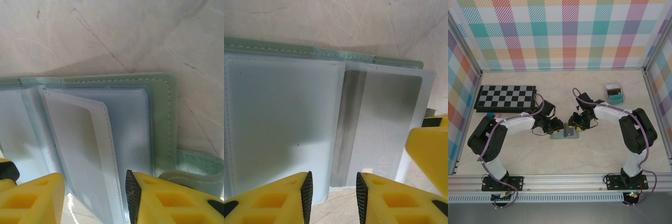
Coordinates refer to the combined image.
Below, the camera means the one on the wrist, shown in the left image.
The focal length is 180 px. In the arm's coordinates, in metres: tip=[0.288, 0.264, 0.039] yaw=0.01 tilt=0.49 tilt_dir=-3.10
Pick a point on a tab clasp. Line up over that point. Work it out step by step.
Tab clasp: pixel (198, 168)
Where the gripper would land: (106, 166)
Error right in the picture ≈ 0.044 m
Error up in the picture ≈ 0.006 m
Picture right, in the arm's axes = (cos(yaw), sin(yaw)) = (cos(0.01), sin(0.01)) = (1.000, 0.010)
Picture up, in the arm's axes = (-sin(yaw), cos(yaw)) = (-0.010, 1.000)
Move = error right × picture right + error up × picture up = 0.044 × (1.000, 0.010) + 0.006 × (-0.010, 1.000) = (0.044, 0.006) m
Goal = tip + move = (0.288, 0.264) + (0.044, 0.006) = (0.332, 0.270) m
Length of the move = √(0.044² + 0.006²) = 0.044 m
Lined up before moving (within 0.02 m)? 0.044 ≥ 0.02, so no
